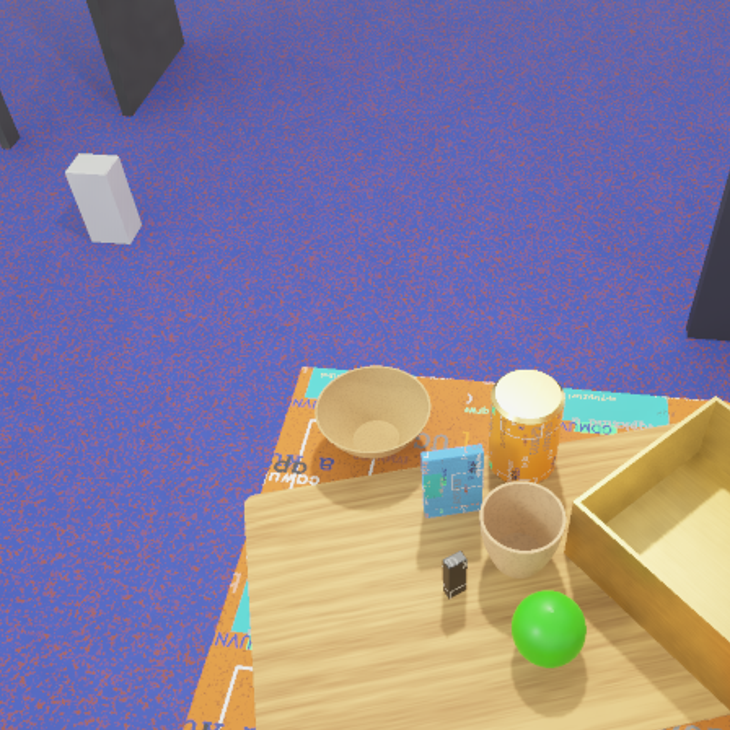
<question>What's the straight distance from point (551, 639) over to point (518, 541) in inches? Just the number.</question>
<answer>6</answer>
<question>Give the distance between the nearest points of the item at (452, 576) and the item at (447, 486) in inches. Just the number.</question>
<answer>3</answer>
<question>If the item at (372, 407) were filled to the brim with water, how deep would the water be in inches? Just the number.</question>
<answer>2</answer>
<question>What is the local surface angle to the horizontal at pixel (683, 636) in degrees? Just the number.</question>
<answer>90</answer>
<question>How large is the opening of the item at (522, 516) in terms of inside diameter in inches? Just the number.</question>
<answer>3</answer>
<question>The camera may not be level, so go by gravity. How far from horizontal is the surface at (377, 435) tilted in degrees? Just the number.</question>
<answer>0</answer>
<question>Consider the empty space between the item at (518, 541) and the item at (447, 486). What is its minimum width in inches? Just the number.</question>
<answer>1</answer>
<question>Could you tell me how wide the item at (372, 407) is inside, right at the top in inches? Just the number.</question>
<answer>5</answer>
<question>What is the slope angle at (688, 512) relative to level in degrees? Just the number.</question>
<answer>0</answer>
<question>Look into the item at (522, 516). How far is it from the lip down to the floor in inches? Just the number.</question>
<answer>3</answer>
